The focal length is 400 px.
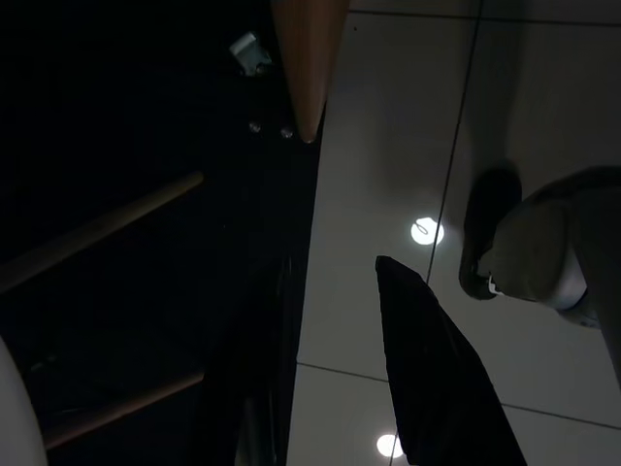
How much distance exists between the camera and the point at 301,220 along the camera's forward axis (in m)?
0.668

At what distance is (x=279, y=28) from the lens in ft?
0.813

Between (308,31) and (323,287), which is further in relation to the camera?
(323,287)

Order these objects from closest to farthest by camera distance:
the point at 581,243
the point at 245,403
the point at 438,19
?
1. the point at 245,403
2. the point at 581,243
3. the point at 438,19

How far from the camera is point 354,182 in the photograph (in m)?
0.598

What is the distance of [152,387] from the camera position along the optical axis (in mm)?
636

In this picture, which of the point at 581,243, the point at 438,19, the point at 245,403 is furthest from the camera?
the point at 438,19

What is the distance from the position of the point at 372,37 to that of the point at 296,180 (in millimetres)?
240

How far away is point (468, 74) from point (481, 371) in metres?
0.564

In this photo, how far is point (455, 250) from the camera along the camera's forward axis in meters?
0.607

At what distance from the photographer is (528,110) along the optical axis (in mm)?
547

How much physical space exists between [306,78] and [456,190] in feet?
1.138

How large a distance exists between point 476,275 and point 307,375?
0.336 m

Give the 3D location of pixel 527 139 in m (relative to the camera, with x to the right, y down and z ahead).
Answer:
(0.299, -0.130, 0.555)

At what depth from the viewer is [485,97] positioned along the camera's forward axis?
1.808ft

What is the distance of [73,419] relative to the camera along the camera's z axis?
1.732ft

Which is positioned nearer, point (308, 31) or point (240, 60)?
point (308, 31)

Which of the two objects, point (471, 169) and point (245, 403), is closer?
point (245, 403)

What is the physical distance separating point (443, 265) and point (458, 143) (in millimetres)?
185

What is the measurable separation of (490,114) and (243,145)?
373 millimetres

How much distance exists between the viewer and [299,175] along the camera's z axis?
2.141 ft

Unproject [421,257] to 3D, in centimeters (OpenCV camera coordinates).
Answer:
(16.5, 4.0, 61.3)

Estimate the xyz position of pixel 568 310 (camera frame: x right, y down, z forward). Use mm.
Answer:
(157, 49, 245)
